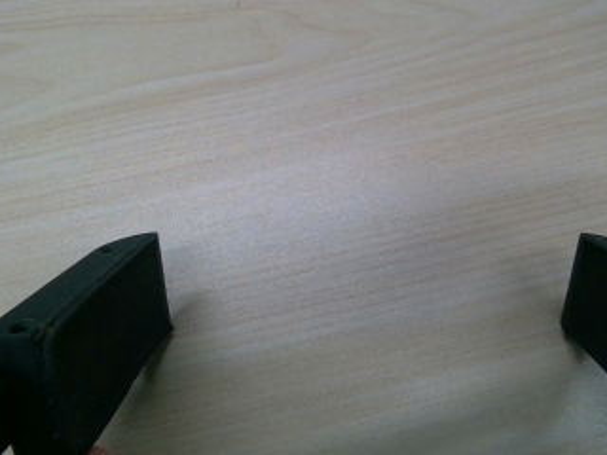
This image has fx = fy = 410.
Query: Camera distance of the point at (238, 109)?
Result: 5.2 inches
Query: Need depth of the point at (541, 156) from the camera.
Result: 4.7 inches
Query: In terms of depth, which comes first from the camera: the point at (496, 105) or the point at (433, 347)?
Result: the point at (433, 347)
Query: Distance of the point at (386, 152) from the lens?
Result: 4.8 inches
